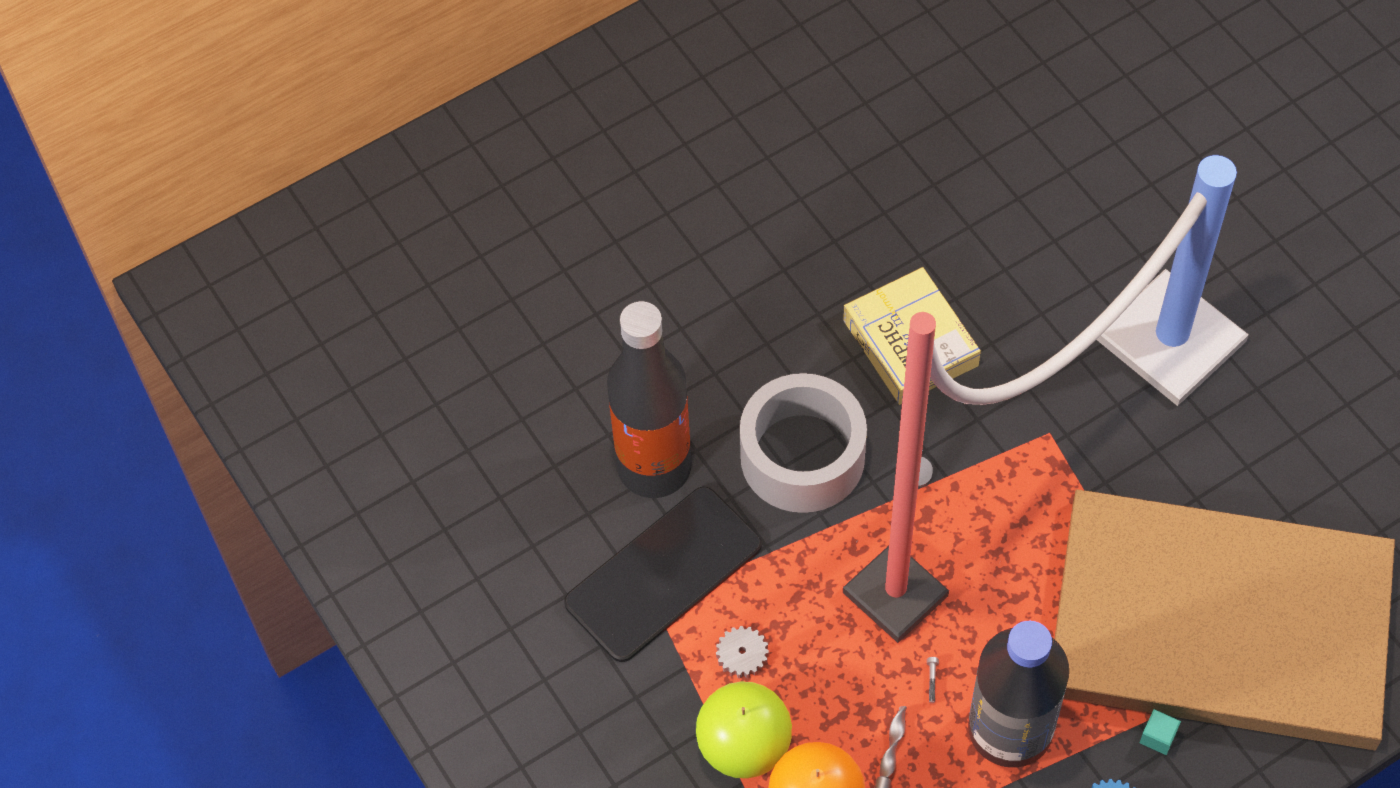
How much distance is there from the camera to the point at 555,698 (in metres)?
1.92

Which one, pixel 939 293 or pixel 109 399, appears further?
pixel 109 399

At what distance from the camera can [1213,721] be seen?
6.219 ft

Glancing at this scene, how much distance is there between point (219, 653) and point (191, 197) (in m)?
0.93

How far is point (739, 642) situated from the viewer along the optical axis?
1.93 m

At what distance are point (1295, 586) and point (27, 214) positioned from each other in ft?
6.11

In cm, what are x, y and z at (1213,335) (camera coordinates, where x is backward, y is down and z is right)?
(-204.5, -4.8, 41.9)

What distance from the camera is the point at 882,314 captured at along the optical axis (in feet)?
6.73

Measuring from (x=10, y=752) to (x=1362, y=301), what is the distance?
1.61 meters

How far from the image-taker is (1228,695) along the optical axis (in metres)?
1.89

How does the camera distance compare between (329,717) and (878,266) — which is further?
(329,717)

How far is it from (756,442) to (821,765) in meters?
0.28

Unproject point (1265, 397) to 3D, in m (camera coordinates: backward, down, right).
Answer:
(-2.034, 0.003, 0.459)

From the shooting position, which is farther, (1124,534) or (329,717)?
(329,717)

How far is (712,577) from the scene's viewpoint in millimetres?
1961

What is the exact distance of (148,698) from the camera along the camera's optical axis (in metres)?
2.87

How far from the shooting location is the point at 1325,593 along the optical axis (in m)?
1.92
